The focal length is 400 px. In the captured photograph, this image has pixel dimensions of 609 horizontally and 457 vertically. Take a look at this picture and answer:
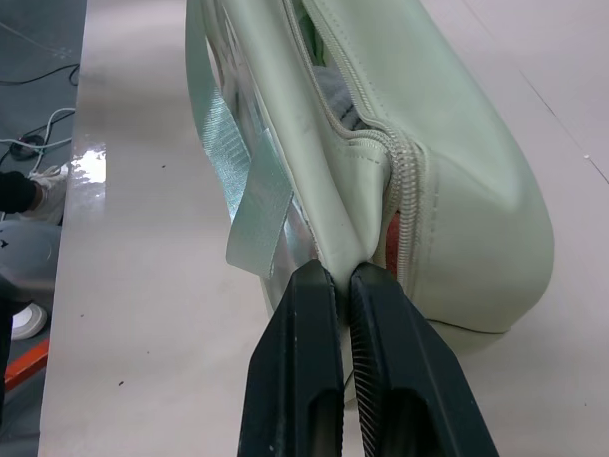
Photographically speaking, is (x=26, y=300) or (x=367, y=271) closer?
(x=367, y=271)

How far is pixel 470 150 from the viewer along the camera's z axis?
11.2 cm

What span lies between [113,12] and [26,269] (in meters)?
0.27

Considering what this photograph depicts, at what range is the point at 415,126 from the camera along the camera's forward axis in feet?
0.37

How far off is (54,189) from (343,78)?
3.835 ft

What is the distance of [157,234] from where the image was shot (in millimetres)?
257

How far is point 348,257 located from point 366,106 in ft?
0.17

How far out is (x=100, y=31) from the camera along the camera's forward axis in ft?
1.25

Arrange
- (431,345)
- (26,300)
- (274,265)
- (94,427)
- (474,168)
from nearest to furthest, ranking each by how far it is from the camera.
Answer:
1. (431,345)
2. (474,168)
3. (274,265)
4. (94,427)
5. (26,300)

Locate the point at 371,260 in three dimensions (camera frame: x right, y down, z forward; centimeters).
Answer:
(1.6, 0.7, 9.2)

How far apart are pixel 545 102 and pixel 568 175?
0.240 feet

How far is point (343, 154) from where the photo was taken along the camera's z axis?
0.10 m

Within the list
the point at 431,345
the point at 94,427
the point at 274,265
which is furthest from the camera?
the point at 94,427

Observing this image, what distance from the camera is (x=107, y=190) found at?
27.7 centimetres

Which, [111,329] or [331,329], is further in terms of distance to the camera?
[111,329]

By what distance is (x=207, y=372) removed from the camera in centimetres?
21.1

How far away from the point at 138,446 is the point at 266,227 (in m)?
0.14

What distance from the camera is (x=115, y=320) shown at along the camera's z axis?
227 mm

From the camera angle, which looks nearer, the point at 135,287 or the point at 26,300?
the point at 135,287

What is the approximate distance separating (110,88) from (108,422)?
0.27m

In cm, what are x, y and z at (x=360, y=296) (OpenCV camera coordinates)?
(1.1, 1.3, 7.7)

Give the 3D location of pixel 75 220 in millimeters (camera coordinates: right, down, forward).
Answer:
(-156, -5, 264)

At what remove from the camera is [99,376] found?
0.693 ft
